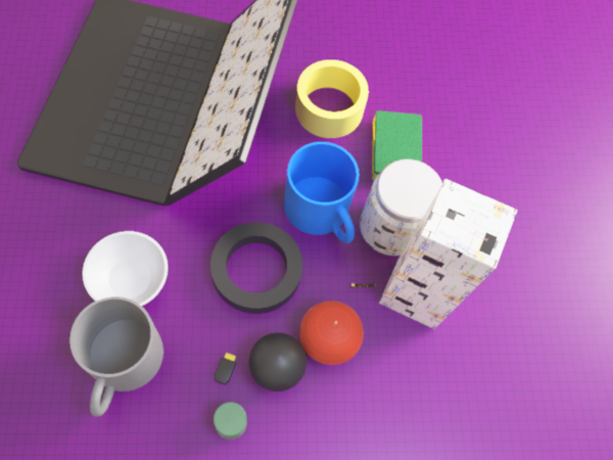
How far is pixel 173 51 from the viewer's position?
0.925 meters

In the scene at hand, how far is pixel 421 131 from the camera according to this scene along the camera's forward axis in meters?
0.887

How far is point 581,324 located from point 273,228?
15.99 inches

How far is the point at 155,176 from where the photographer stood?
0.839 m

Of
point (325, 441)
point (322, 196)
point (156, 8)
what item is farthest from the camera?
point (156, 8)

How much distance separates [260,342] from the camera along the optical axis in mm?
719

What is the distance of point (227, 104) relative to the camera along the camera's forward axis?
2.599 feet

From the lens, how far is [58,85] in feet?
2.907

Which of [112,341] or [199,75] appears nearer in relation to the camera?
[112,341]

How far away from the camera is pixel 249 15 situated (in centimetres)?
88.6

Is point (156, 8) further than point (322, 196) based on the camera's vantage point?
Yes

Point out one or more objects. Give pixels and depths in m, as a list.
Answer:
- sponge [395, 139]: 0.878 m
- mug [115, 348]: 0.752 m
- cylinder [230, 420]: 0.698 m

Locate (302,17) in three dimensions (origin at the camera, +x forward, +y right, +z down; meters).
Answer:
(0.984, -0.006, -0.324)

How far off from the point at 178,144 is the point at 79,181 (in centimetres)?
13.9

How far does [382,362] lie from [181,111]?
0.432 metres

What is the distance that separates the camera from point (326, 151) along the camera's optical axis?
2.649 feet

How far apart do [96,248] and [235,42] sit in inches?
13.48

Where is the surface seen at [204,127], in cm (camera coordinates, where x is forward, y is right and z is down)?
(82.6, -13.2, -13.3)
